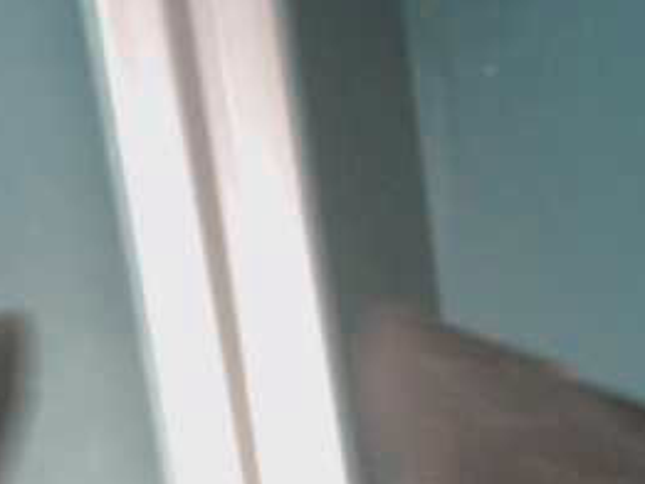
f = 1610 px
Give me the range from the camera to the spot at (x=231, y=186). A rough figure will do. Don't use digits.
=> Twenty-seven centimetres.
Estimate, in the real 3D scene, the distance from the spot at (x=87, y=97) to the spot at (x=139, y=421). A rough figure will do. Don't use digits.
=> Seven centimetres.
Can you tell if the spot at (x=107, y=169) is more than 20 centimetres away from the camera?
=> Yep.
